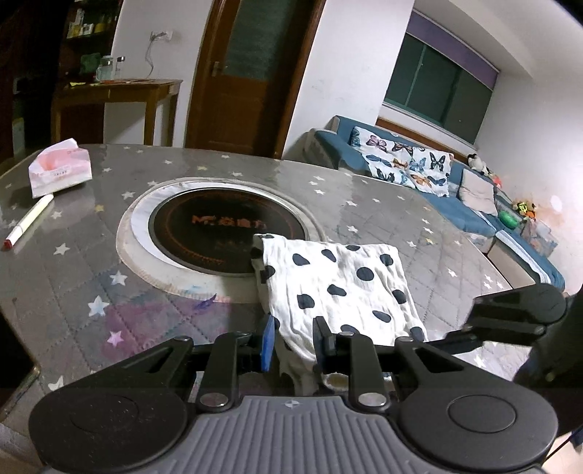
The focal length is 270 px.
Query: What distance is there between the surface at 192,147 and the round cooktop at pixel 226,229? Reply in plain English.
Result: The surface at 192,147 and the round cooktop at pixel 226,229 are 2.11 m apart.
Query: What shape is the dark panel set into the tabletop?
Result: Round
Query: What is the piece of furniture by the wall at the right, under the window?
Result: A blue sofa
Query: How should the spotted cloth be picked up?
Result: Pinch a raised fold of the fabric between the fingers and lift it gently.
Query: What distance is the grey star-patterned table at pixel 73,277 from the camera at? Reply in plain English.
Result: The grey star-patterned table at pixel 73,277 appears at a camera distance of 0.22 m.
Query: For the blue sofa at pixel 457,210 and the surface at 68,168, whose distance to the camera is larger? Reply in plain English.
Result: Comparing how far the blue sofa at pixel 457,210 and the surface at 68,168 are from the camera, the farther is the blue sofa at pixel 457,210.
